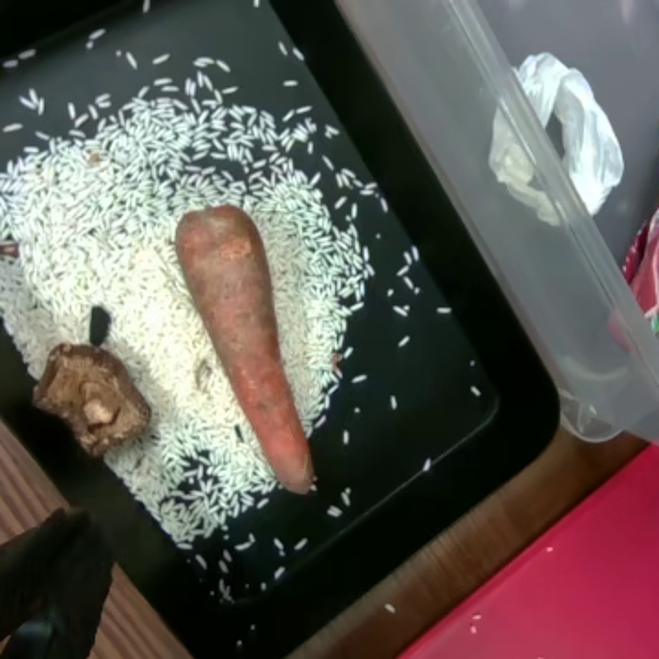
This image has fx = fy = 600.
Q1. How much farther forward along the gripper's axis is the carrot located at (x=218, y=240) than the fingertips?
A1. 0.147 meters forward.

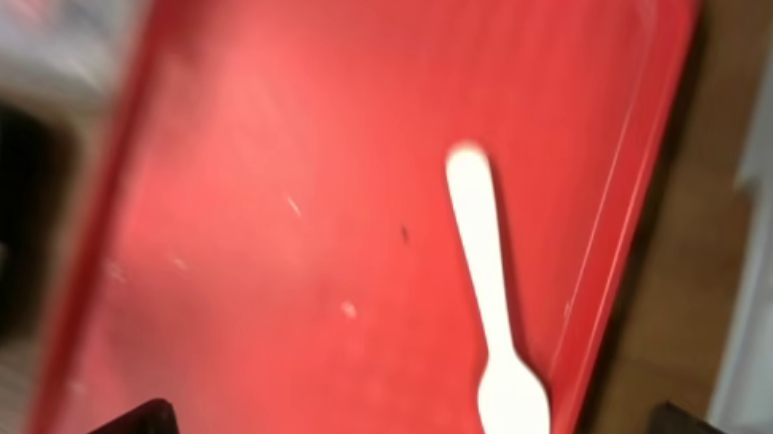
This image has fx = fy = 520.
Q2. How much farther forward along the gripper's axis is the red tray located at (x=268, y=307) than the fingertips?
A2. 0.177 meters forward.

